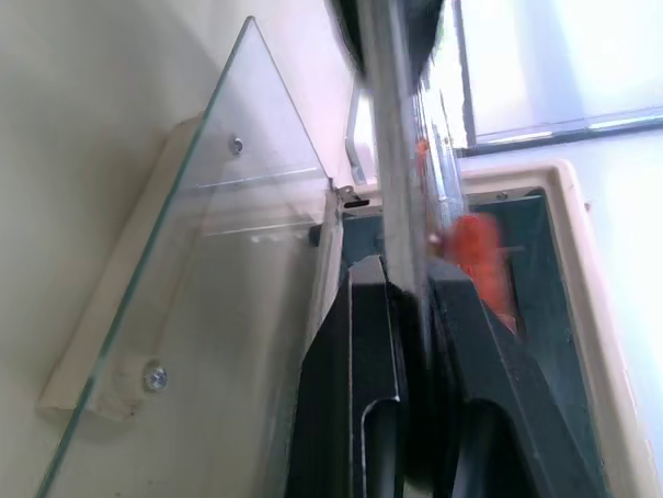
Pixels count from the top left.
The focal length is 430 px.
Input: Let me know how far beyond the point at <581, 246> the point at <525, 194> sits along the viewing direction.
Output: roughly 0.042 m
Input: Let me know how far beyond the point at <450, 360> the point at <552, 241> sits along the viewing direction.
Output: roughly 0.184 m
Input: Let me know how far beyond the point at <419, 323> the point at <579, 393> sits along the viewing direction.
Output: roughly 0.136 m
